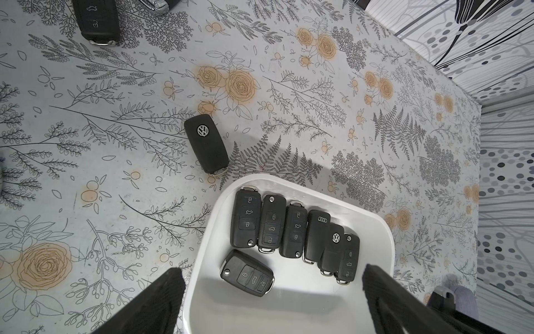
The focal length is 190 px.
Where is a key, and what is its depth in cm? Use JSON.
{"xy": [243, 272], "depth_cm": 22.2}
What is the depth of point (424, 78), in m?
0.42
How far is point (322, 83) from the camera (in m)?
0.31
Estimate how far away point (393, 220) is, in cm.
35.2
